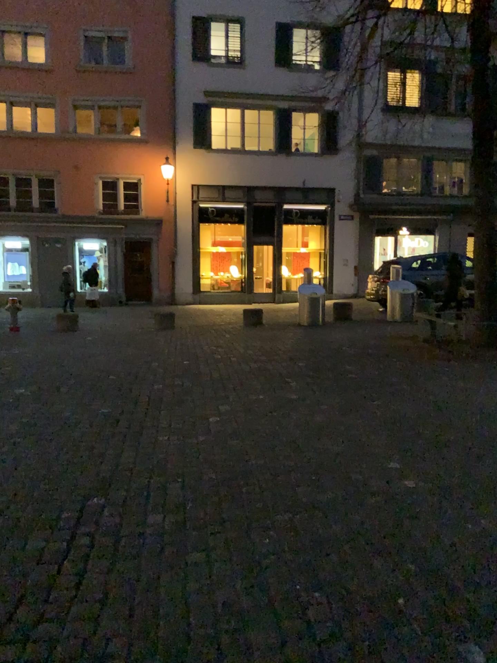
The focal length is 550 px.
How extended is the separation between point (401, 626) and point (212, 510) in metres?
1.15

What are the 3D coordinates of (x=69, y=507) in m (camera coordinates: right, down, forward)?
(-0.92, 0.95, 2.85)

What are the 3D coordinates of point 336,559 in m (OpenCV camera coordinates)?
(0.38, 1.00, 2.33)

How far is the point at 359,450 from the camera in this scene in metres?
3.66

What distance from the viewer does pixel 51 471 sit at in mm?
3326

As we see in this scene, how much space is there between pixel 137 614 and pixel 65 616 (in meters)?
0.26

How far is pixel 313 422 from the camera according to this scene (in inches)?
170

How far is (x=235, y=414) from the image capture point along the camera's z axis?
4527mm

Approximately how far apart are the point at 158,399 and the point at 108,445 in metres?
1.20

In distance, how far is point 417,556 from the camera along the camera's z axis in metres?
2.35

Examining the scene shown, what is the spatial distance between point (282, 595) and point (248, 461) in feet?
4.62

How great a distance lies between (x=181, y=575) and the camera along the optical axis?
7.34ft

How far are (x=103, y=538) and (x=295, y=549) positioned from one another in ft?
2.90

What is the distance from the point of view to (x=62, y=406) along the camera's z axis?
4719mm

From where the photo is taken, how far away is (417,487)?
3.08 meters

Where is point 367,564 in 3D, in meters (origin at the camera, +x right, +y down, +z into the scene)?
(0.50, 1.01, 2.30)

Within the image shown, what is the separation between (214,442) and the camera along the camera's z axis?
3.85 metres
